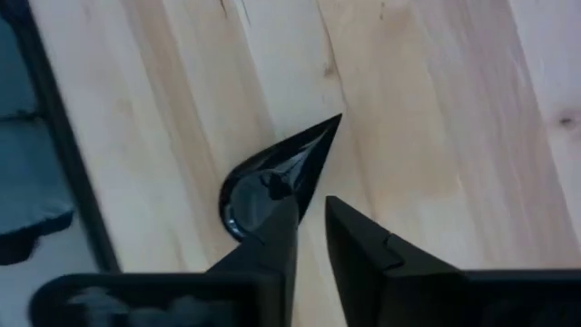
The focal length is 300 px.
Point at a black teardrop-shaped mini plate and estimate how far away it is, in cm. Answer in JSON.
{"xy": [277, 173], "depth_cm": 15.9}
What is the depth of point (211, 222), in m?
0.192
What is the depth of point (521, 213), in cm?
15.0
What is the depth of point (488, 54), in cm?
14.6
